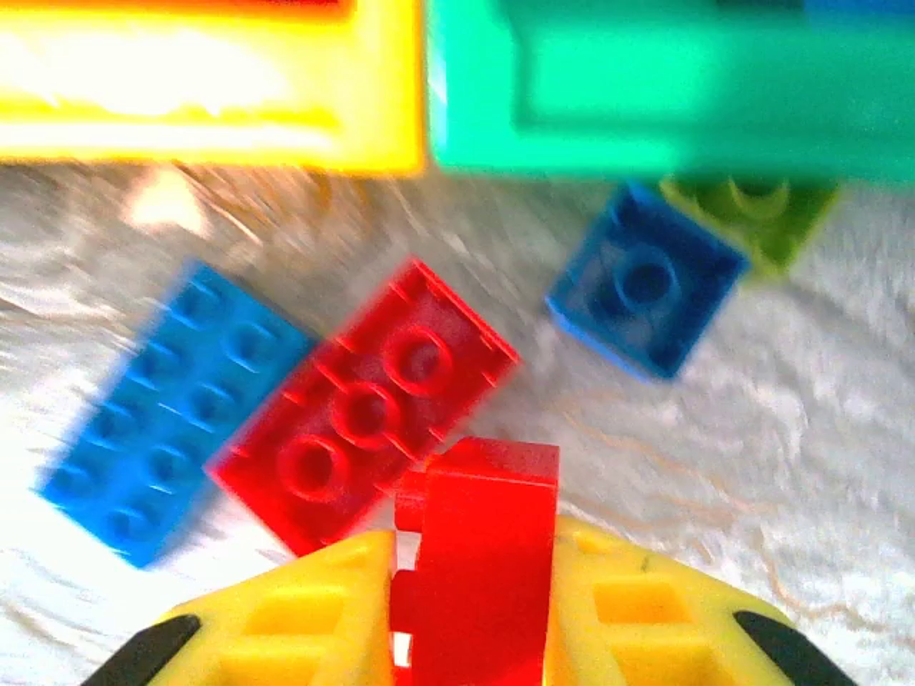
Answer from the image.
Prompt: How should the small dark blue brick near (645, 282) be displaced, using the camera's left/right, up/down and forward/back directions, so that it sits where the lime green brick near (751, 216) is? No need to be exact.
Response: right by 2 centimetres, then up by 1 centimetre, then back by 0 centimetres

Prompt: Considering only the vertical axis of the image, is the lime green brick near (751, 216) down or up from the long blue brick near (172, 409)?
Response: up

Prompt: in the image, relative to the lime green brick near (751, 216), is the long blue brick near (172, 409) left or right?
Response: left

Prompt: Where is the small dark blue brick near (645, 282) relative to the red brick near (365, 399) in the image, left or right?
Response: right

Prompt: If the gripper fingers can only open to 1.7 centimetres, is the long blue brick near (172, 409) narrow enough to fit between them? True or false?
Response: false

Prompt: To reach the red brick near (365, 399) in this image, which way should the small dark blue brick near (645, 282) go vertically?
Response: down

